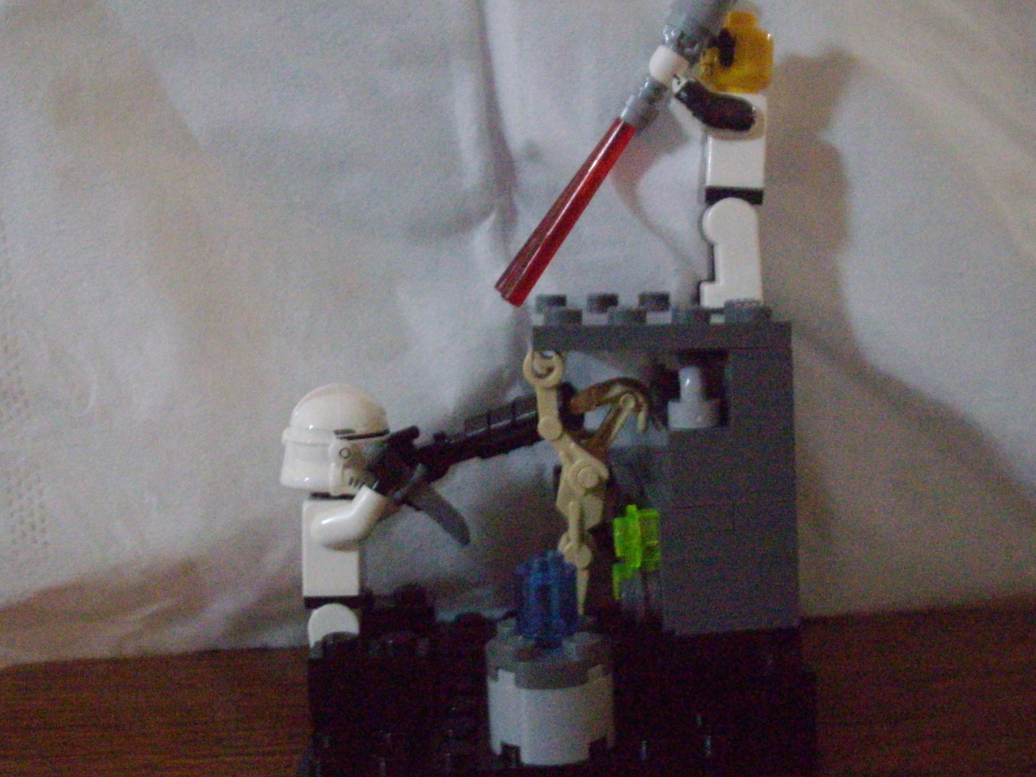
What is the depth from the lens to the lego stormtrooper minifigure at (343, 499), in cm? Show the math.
Edge pixels: (328, 384), (348, 633)
Actual size across the view ≈ 3.6 cm
Size in pixels = √((348 − 328)² + (633 − 384)²) = 250 px
Focal length ≈ 1310 px
Distance = focal length × actual size / size in pixels = 1310 × 3.6 / 250 = 18.9 cm
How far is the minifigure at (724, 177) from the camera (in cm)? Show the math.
Edge pixels: (731, 9), (718, 307)
Actual size across the view ≈ 4.2 cm
Size in pixels = √((731 − 718)² + (307 − 9)²) = 298 px
Distance = focal length × actual size / size in pixels = 1310 × 4.2 / 298 = 18.5 cm
